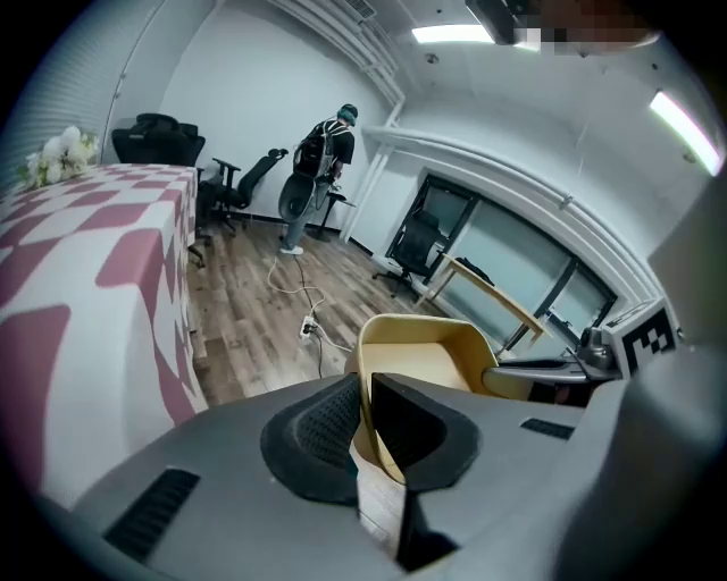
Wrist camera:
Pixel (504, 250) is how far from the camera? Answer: About 2.0 m from the camera.
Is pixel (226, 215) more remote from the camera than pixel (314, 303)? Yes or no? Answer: yes
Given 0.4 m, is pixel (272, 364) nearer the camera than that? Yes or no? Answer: no
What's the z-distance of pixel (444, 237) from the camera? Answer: Roughly 2.5 m.
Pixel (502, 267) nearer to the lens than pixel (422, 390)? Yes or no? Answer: no
